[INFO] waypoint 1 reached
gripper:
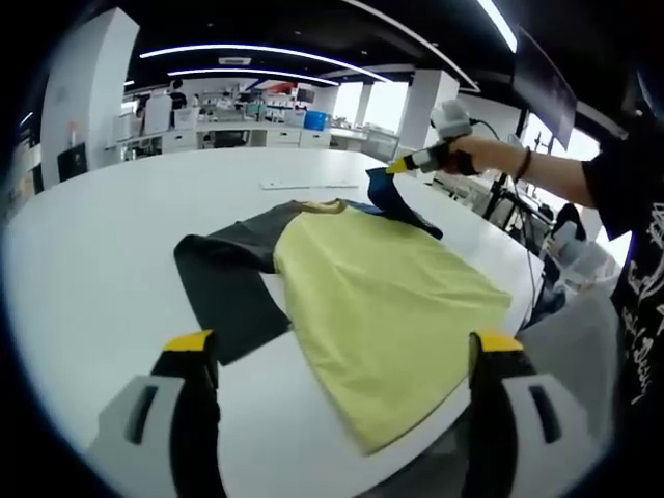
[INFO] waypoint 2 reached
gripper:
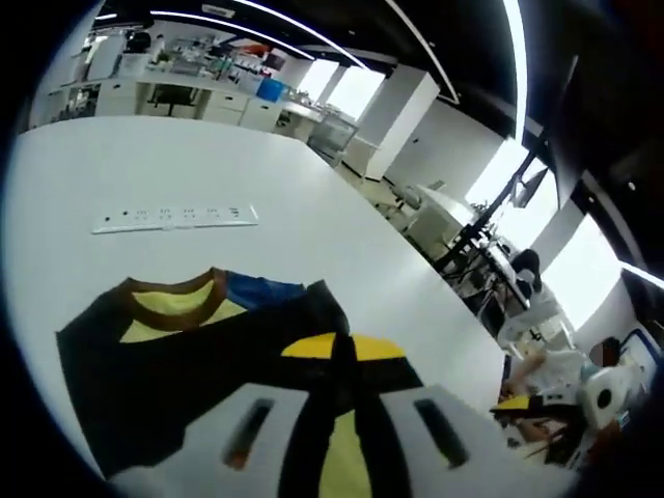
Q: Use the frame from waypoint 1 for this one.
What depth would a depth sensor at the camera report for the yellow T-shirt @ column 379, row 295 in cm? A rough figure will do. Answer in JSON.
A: {"answer_cm": 28}
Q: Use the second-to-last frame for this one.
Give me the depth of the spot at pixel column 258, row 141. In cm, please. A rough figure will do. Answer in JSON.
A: {"answer_cm": 235}
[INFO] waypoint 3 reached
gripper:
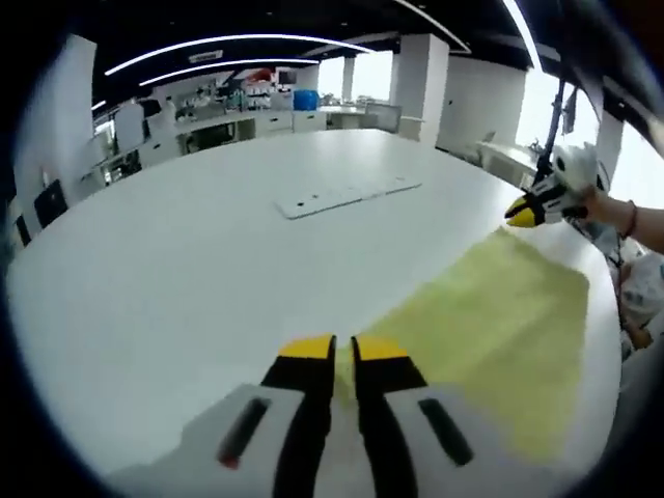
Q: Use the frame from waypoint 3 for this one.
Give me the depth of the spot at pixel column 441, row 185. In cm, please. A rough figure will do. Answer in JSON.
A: {"answer_cm": 45}
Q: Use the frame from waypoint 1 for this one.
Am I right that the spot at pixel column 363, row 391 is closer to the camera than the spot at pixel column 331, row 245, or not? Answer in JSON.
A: {"answer": true}
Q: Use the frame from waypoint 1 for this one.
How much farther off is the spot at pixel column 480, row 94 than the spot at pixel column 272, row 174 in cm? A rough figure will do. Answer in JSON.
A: {"answer_cm": 281}
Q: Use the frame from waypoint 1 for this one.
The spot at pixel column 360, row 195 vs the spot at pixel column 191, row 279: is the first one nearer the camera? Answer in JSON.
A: {"answer": false}
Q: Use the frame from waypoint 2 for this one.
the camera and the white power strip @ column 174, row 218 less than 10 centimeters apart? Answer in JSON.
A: {"answer": false}
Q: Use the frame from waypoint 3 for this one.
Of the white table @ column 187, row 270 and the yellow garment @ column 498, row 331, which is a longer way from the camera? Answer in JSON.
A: {"answer": "white table"}
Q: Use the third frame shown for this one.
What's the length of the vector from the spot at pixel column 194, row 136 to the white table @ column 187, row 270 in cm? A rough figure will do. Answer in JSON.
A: {"answer_cm": 293}
